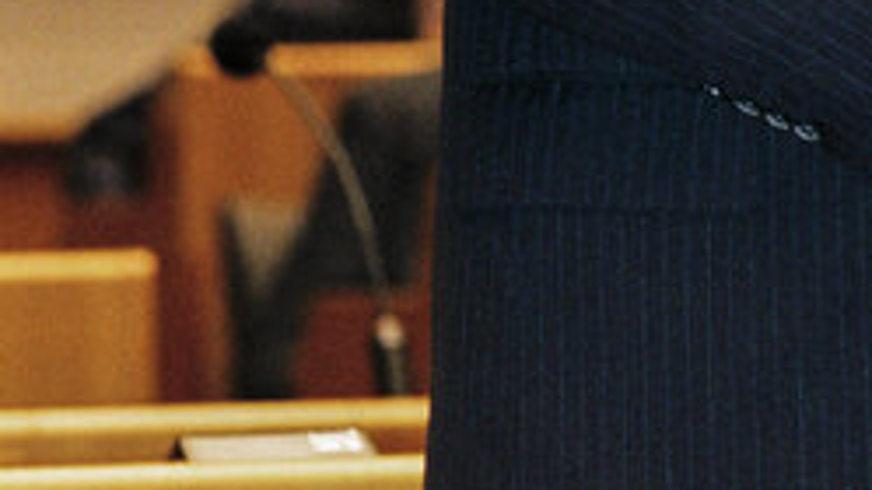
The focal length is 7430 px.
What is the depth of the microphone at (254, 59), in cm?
634.0
